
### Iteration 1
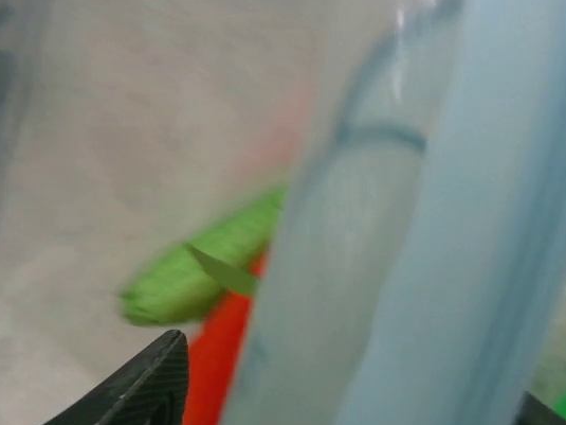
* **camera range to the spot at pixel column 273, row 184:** 38 centimeters
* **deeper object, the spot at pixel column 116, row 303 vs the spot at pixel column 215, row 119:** the spot at pixel column 215, row 119
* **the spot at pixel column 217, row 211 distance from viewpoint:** 35 centimeters
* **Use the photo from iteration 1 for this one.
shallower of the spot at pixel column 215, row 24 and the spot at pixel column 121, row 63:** the spot at pixel column 121, row 63

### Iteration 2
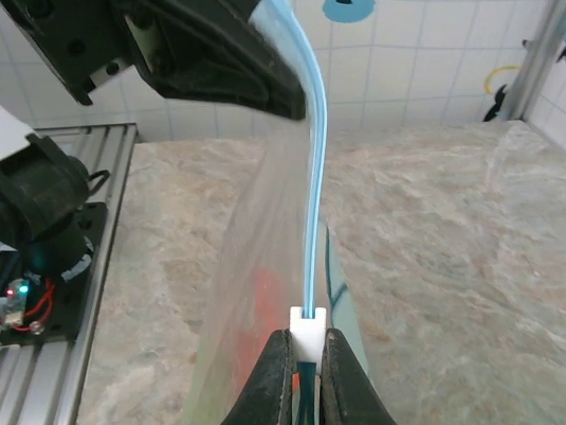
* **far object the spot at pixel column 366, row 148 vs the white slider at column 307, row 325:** the spot at pixel column 366, row 148
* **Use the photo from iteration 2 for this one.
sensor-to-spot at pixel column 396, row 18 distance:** 66 centimeters
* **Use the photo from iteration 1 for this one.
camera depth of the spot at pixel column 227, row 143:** 40 centimeters

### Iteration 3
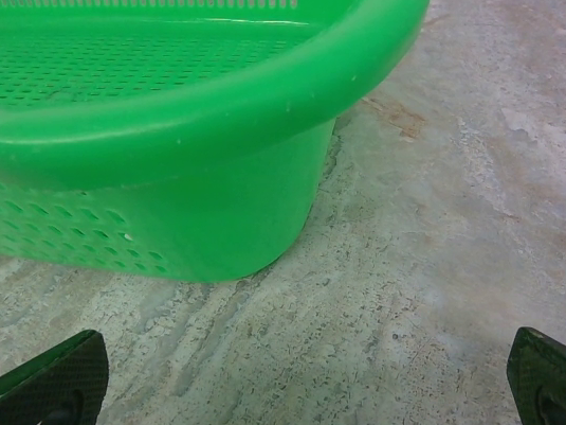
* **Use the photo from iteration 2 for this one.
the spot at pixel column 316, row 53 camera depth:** 68 centimeters
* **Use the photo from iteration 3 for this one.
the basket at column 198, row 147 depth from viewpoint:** 6 centimeters
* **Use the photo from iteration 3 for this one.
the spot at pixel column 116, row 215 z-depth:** 11 centimeters
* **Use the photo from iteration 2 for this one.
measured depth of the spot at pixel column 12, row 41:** 60 centimeters
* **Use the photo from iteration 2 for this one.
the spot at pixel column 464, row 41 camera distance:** 71 centimeters
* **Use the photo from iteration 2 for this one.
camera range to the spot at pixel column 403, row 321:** 43 centimeters
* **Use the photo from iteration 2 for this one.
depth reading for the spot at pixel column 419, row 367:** 39 centimeters
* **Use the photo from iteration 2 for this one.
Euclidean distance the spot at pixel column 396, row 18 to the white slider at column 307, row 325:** 69 centimeters
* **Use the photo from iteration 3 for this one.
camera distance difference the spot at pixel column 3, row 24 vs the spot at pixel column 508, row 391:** 20 centimeters
